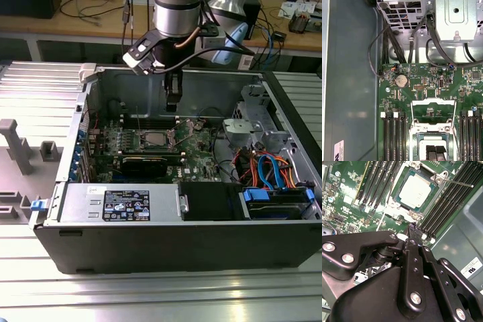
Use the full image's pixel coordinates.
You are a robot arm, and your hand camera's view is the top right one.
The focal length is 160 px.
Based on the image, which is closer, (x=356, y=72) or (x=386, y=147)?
(x=356, y=72)

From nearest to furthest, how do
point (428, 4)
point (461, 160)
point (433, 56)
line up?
point (428, 4), point (461, 160), point (433, 56)

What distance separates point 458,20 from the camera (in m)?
0.178

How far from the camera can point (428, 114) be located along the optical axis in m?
0.252

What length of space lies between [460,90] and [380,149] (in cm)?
16.4

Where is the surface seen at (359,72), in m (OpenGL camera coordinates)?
(-0.054, 0.010, -0.206)

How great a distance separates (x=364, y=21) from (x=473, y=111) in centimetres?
20.9

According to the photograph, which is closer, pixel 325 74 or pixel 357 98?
pixel 325 74

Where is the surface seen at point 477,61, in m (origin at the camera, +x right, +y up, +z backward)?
(0.121, 0.031, -0.242)

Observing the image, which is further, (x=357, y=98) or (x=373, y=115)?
(x=373, y=115)

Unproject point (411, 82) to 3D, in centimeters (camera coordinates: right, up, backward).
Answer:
(1.6, -0.4, -26.2)

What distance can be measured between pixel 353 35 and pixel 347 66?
40 mm

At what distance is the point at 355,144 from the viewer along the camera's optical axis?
19.1cm

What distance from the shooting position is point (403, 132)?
0.254 m

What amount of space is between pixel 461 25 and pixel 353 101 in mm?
154

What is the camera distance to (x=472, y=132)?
0.768 ft

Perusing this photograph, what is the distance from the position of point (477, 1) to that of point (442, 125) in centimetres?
18.1

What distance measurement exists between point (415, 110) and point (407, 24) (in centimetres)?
14.3

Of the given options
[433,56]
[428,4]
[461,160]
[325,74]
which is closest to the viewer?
[325,74]

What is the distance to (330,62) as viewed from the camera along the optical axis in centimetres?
13.2

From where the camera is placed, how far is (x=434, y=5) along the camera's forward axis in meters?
0.196

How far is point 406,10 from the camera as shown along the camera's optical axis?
0.721ft

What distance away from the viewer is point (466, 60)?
26.3 cm
